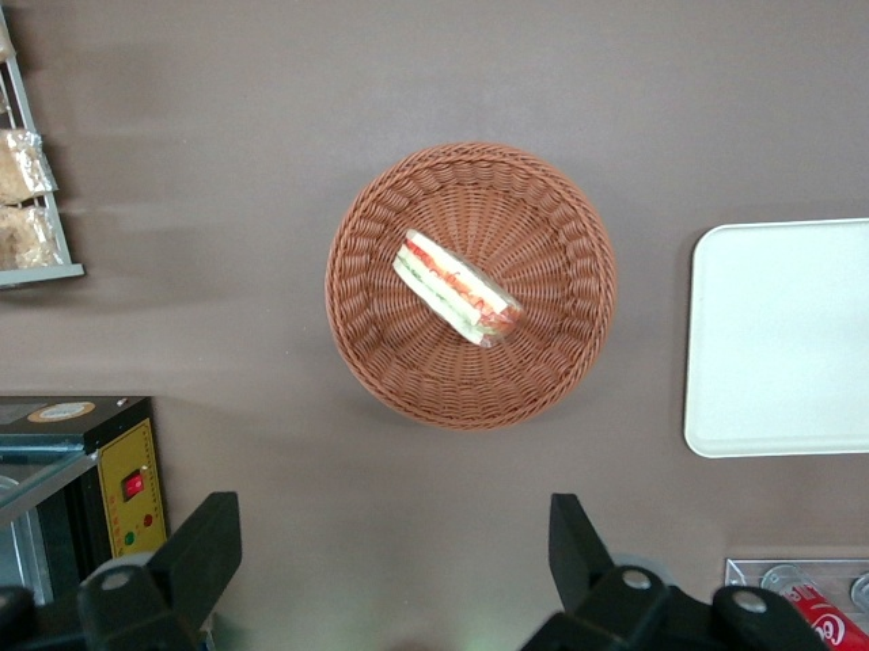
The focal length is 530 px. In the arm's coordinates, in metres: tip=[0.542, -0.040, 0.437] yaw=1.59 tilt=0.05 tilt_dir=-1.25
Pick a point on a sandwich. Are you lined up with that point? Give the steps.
Sandwich: pixel (456, 286)
Where the gripper would land: (444, 308)
Gap right in the picture ≈ 0.015 m
Gap up in the picture ≈ 0.035 m
Picture right, in the arm's axes = (cos(yaw), sin(yaw)) = (cos(1.59), sin(1.59)) = (-0.019, 1.000)
Picture up, in the arm's axes = (-sin(yaw), cos(yaw)) = (-1.000, -0.019)
Move = gap right · picture right + gap up · picture up = 0.015 · (-0.019, 1.000) + 0.035 · (-1.000, -0.019) = (-0.035, 0.014) m
New position = tip + move = (0.542, -0.040) + (-0.035, 0.014) = (0.507, -0.026) m
Distance to move = √((-0.035)² + 0.014²) = 0.038 m
Lined up (within 0.02 m)? 0.038 ≥ 0.02, so no
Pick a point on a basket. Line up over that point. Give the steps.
Basket: pixel (387, 373)
Where the gripper would land: (444, 308)
Gap right in the picture ≈ -0.062 m
Gap up in the picture ≈ -0.066 m
Picture right, in the arm's axes = (cos(yaw), sin(yaw)) = (cos(1.59), sin(1.59)) = (-0.019, 1.000)
Picture up, in the arm's axes = (-sin(yaw), cos(yaw)) = (-1.000, -0.019)
Move = gap right · picture right + gap up · picture up = -0.062 · (-0.019, 1.000) + (-0.066) · (-1.000, -0.019) = (0.067, -0.061) m
New position = tip + move = (0.542, -0.040) + (0.067, -0.061) = (0.609, -0.101) m
Distance to move = √(0.067² + (-0.061)²) = 0.091 m
Already lined up (within 0.02 m)? 0.091 ≥ 0.02, so no
